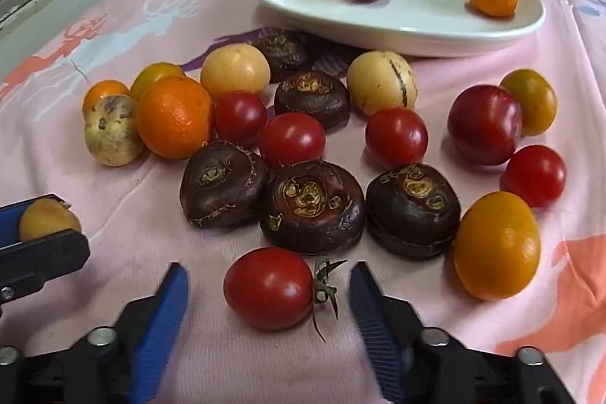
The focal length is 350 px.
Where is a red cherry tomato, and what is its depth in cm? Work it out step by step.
Location: (270, 288)
Edge pixels: (223, 289), (313, 289)
Apparent size = 313 - 223 = 90 px
Physical size ≈ 3.0 cm
Distance from the camera = focal length * physical size / apparent size = 350 * 3.0 / 90 = 11.7 cm
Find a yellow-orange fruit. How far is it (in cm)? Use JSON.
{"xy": [497, 246], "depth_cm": 9.6}
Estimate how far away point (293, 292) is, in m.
0.107
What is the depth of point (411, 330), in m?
0.079
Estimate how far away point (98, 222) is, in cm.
17.1
